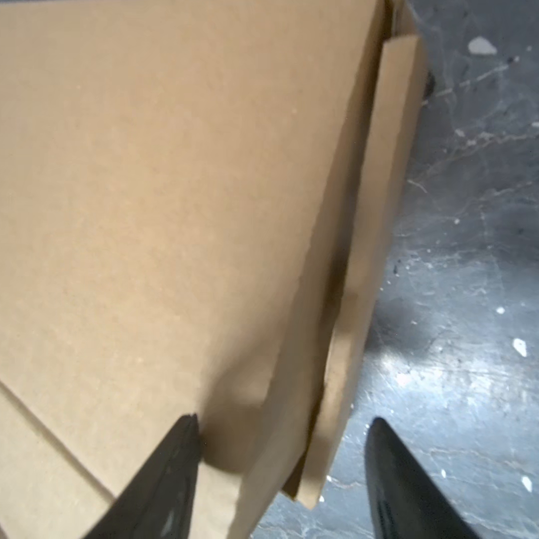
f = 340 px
to get to the cardboard seen at (122, 280), which way does the gripper go and how far on each axis
Report lengths in mm. A rough figure will do. Reply in plain English.
The end effector reaches the cardboard seen at (122, 280) with its fingertips after moving 52 mm left, 25 mm up and 35 mm forward.

